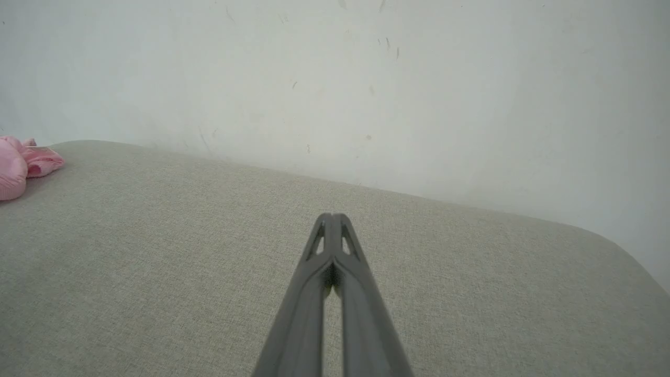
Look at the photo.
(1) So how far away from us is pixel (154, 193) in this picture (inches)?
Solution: 14.2in
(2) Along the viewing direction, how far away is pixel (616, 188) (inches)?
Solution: 17.4in
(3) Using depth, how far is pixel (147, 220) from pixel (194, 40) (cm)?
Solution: 37.2cm
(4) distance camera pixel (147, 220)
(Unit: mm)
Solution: 311mm
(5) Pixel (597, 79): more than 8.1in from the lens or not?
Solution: yes
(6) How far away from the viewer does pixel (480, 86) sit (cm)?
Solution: 41.4cm
